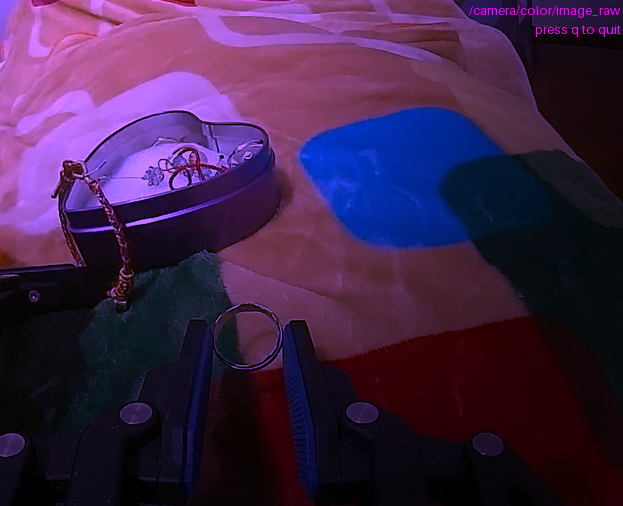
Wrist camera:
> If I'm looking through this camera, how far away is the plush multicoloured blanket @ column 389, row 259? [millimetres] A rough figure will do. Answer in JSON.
{"estimate_mm": 162}
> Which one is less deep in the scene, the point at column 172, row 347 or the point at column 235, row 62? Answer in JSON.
{"estimate": "point at column 172, row 347"}
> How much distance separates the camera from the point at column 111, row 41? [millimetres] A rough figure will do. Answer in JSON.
{"estimate_mm": 320}
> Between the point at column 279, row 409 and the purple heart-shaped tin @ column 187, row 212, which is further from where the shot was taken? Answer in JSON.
{"estimate": "purple heart-shaped tin @ column 187, row 212"}
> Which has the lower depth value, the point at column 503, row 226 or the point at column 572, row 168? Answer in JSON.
{"estimate": "point at column 503, row 226"}
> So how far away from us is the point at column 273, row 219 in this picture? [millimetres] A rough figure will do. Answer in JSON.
{"estimate_mm": 189}
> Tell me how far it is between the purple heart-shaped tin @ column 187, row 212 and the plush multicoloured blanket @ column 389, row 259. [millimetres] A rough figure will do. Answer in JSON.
{"estimate_mm": 82}
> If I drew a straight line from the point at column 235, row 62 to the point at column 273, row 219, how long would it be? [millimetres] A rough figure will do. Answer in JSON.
{"estimate_mm": 168}
